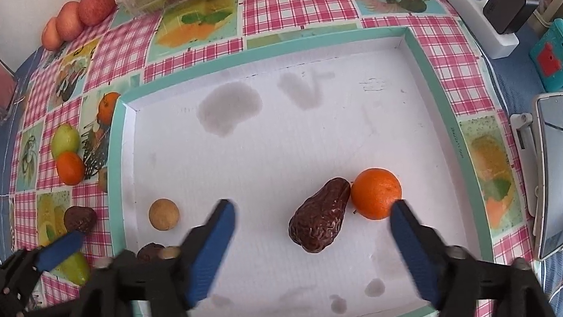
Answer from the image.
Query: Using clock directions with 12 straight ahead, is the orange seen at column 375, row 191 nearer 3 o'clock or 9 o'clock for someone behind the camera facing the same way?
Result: 3 o'clock
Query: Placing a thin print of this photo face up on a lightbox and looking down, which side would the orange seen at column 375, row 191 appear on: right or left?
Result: Right
